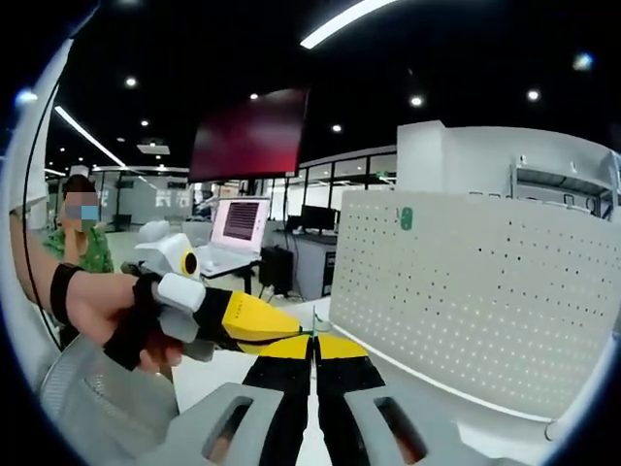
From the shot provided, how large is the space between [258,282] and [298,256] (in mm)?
822

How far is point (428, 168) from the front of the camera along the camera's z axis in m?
2.25

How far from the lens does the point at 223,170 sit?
0.71 meters

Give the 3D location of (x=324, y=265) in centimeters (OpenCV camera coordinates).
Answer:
(12.3, 28.5, 230.6)

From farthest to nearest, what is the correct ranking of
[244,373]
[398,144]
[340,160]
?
[340,160]
[398,144]
[244,373]

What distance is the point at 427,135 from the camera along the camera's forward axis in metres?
2.20

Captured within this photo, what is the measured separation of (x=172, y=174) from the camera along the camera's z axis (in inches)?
182.89

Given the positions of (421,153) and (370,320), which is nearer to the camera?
(370,320)

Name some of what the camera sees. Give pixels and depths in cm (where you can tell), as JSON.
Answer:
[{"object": "person", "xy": [82, 243]}, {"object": "dark red screen", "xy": [254, 136], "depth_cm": 64.8}, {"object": "laptop", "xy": [240, 221], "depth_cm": 83.0}]

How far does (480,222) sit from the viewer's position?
0.25m

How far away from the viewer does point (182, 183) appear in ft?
15.94

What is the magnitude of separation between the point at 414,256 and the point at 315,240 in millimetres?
2163

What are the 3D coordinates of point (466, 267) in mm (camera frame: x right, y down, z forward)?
(256, 46, 273)

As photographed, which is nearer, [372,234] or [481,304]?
[481,304]

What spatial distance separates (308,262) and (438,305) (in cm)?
221.0

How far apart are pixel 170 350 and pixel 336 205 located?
4.62 meters

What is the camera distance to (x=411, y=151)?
95.45 inches

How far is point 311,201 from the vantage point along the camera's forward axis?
17.203ft
